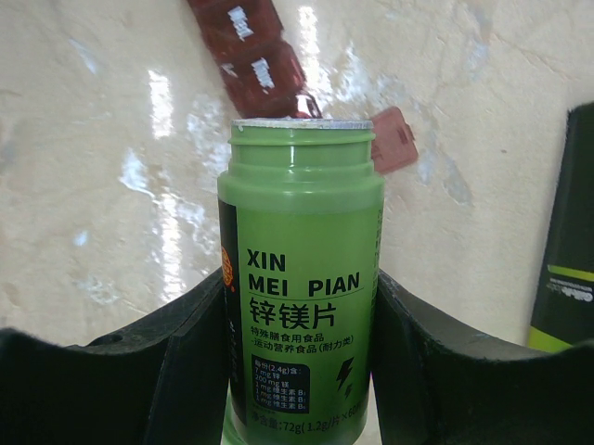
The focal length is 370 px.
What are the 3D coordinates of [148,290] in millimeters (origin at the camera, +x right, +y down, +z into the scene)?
(-90, 36, 209)

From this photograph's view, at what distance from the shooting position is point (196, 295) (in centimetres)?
10.6

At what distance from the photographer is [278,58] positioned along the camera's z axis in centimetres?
18.5

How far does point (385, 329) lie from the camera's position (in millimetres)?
107

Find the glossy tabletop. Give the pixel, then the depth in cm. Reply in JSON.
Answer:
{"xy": [172, 213], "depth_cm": 20.8}

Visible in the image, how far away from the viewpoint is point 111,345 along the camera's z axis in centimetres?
6.8

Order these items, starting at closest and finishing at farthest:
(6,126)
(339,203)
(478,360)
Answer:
(478,360) → (339,203) → (6,126)

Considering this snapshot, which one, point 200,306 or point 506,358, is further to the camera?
point 200,306

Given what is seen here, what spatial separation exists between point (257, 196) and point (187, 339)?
0.036 m

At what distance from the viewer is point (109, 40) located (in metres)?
0.201

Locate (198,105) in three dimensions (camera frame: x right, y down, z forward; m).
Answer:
(-0.060, -0.070, 0.207)

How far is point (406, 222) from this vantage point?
21.9cm

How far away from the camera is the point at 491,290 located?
8.84 inches

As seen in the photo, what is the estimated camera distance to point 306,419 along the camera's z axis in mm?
104

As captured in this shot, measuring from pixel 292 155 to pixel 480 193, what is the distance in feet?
0.571

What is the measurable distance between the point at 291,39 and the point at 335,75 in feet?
0.106

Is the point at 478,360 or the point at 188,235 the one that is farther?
the point at 188,235

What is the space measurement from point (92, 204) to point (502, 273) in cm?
24.7
